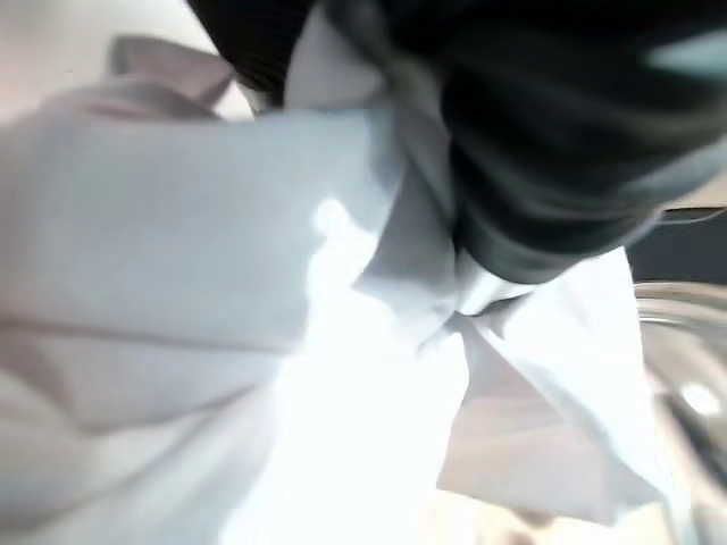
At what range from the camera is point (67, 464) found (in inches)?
2.46

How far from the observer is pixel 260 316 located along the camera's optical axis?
0.072 m

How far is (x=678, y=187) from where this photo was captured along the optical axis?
0.064 meters

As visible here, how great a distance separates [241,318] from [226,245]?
1.5 centimetres

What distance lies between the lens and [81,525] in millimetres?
60

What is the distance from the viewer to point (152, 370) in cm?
6.9

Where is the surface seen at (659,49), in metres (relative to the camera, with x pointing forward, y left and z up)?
(0.043, -0.035, 0.030)

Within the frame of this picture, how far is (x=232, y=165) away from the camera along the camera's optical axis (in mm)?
71

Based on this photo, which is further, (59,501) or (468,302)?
(468,302)

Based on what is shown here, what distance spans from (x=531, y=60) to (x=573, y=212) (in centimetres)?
3.1

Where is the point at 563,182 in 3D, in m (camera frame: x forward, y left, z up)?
(0.062, -0.033, 0.019)

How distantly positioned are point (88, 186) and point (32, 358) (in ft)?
0.111

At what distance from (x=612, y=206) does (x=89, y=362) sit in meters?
0.102

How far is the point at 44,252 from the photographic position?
2.50 inches

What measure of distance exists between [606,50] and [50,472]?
10.7 cm

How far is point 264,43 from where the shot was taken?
0.082 metres

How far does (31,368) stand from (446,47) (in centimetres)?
9.2

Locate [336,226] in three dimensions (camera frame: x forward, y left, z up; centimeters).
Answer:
(7.5, 0.7, 1.4)

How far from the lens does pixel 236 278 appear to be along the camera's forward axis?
71 mm
